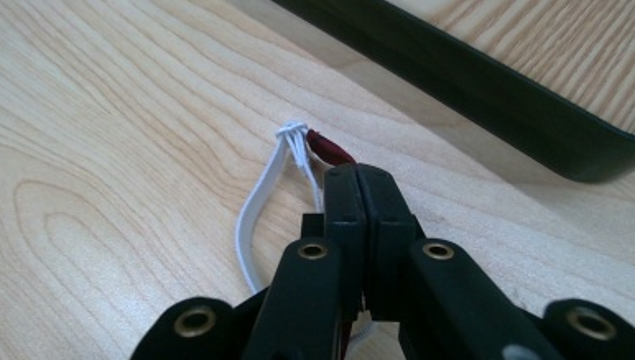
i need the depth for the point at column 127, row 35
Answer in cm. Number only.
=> 17.1
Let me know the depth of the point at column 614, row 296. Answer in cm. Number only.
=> 10.7
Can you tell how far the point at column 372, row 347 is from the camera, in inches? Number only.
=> 4.3
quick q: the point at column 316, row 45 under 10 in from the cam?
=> yes
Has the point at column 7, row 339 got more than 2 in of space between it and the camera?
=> yes
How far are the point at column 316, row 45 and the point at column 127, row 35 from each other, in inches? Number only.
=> 3.6
